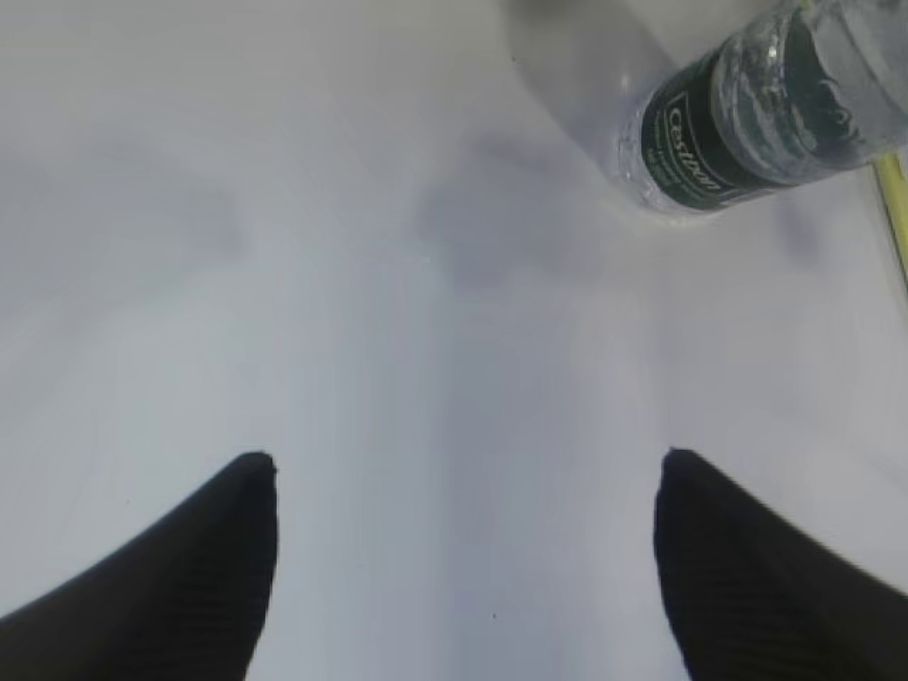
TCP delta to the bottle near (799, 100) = right: 9.8 centimetres / up: 5.8 centimetres / forward: 11.4 centimetres
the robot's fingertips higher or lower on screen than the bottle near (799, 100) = lower
